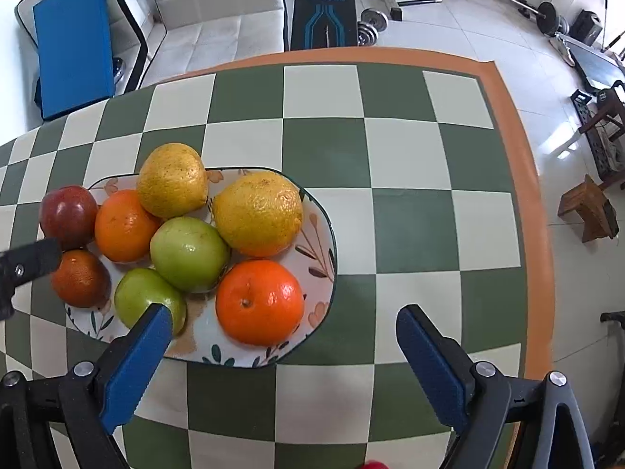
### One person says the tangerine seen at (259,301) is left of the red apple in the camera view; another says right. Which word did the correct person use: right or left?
right

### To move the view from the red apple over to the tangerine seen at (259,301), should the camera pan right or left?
right

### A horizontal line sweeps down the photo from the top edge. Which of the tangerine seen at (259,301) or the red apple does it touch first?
the red apple

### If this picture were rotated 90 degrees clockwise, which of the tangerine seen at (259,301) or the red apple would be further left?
the tangerine

